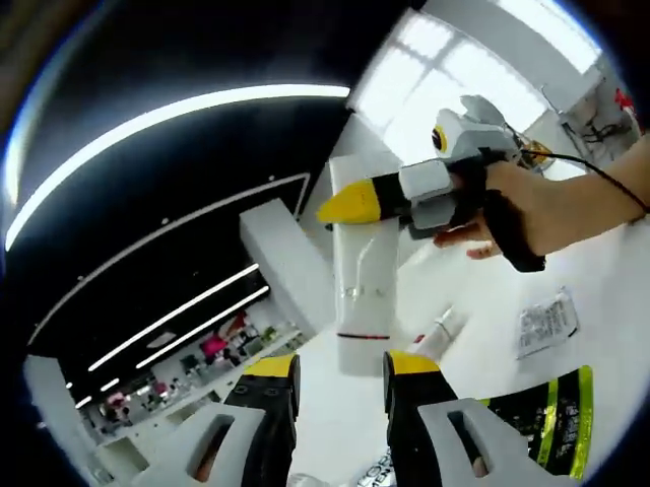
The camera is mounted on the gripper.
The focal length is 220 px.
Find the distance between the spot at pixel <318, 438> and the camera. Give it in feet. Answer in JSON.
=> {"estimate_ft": 0.6}
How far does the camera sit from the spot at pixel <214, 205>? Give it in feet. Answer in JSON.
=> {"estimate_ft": 8.0}
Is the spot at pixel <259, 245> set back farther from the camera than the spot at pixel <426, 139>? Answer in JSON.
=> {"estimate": true}
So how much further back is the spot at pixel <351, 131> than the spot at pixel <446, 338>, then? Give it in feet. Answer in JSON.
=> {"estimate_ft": 7.2}
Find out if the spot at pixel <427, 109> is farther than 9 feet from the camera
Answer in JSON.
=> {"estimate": false}
